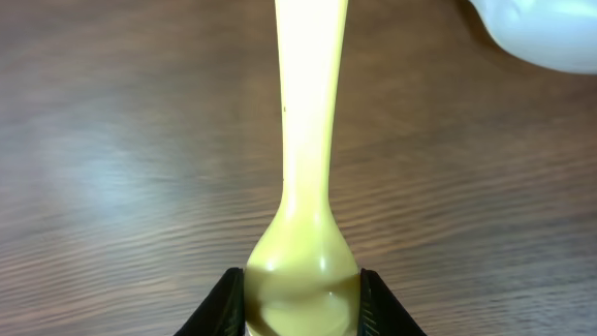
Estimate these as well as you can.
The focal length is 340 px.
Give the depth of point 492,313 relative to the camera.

~154 mm

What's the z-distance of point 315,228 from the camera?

~90 mm

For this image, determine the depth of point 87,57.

~172 mm

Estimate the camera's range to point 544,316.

~151 mm

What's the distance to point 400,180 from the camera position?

~155 mm

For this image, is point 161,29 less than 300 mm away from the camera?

Yes

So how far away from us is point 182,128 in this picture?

~168 mm

